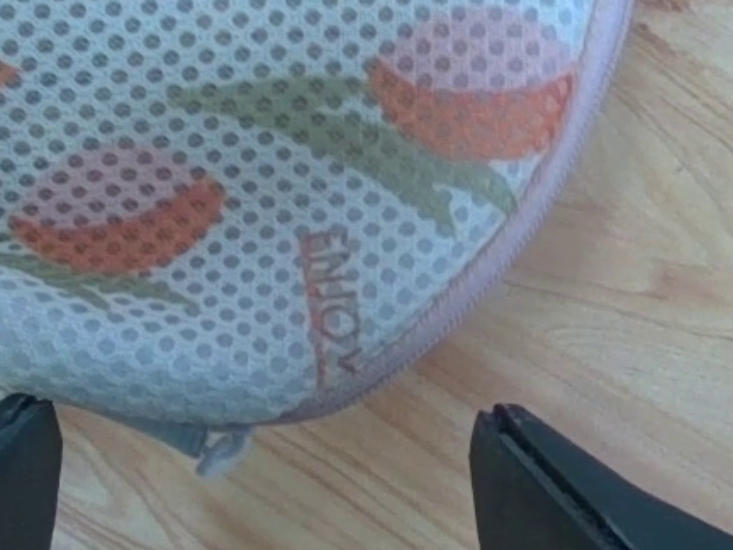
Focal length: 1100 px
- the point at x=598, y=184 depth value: 20.8 centimetres
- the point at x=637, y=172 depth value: 20.9 centimetres
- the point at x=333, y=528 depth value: 19.8 centimetres
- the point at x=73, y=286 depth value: 14.5 centimetres
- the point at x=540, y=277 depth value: 20.5 centimetres
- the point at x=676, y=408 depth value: 20.3 centimetres
